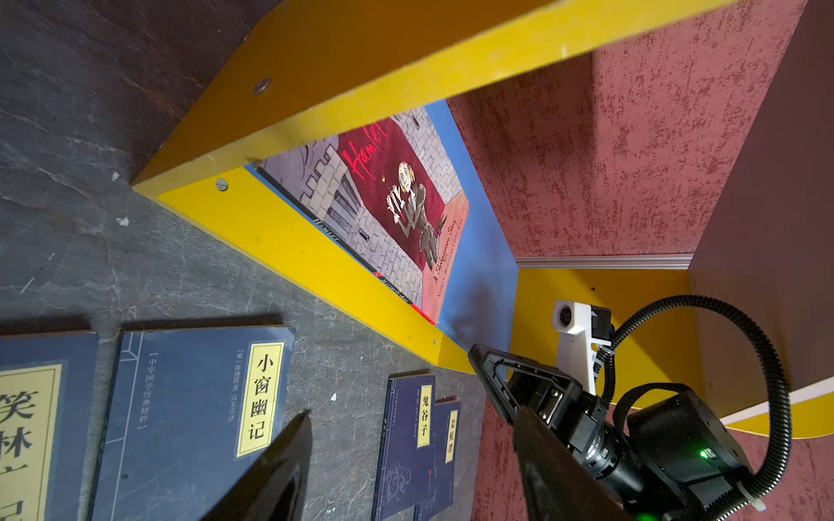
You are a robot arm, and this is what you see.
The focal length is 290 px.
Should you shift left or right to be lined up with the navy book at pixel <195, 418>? left
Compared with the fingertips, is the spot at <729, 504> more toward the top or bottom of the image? bottom
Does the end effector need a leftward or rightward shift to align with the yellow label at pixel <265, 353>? left
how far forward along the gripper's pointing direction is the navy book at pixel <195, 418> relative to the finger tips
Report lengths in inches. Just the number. 3.8
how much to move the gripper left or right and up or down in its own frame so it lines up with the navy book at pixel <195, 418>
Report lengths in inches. 6.8 left; 4.9 down
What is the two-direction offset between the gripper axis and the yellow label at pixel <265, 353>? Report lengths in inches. 5.5 left; 4.4 down
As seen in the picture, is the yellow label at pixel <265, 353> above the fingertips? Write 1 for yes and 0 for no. 1
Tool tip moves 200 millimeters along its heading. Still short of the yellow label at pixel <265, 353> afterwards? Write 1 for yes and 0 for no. 0
